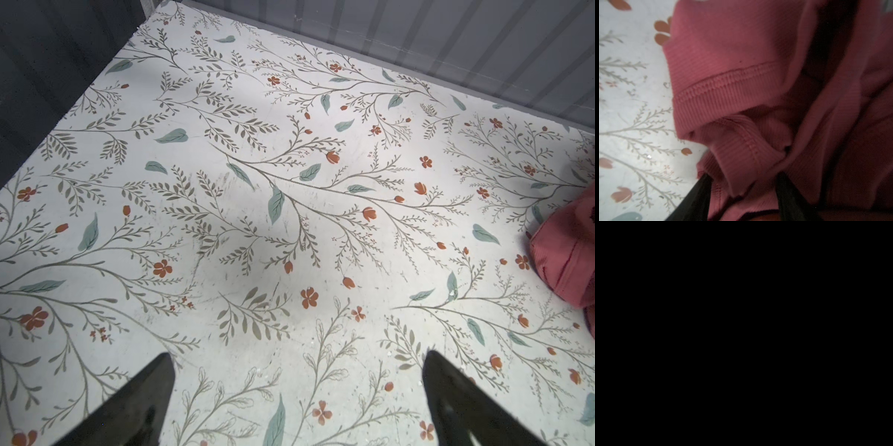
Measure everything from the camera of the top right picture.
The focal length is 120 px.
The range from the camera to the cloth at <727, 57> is 2.3 in.
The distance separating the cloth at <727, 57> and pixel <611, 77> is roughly 2.5 in.
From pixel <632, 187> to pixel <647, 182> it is 0.3 in.
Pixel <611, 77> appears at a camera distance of 2.5 in.
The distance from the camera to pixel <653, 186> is 3.4 in.
